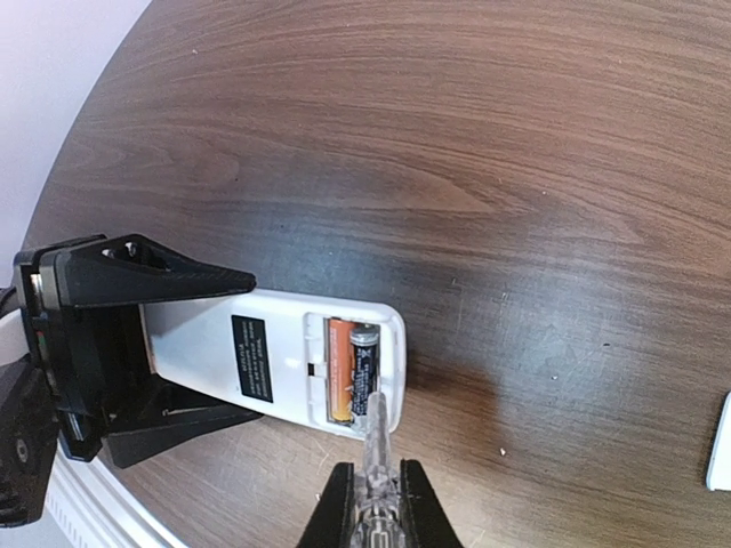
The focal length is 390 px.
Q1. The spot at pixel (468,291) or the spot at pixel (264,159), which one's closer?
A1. The spot at pixel (468,291)

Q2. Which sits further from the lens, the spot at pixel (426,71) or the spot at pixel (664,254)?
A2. The spot at pixel (426,71)

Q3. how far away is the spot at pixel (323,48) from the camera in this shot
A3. 0.27 metres

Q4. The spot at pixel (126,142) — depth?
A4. 0.35 metres

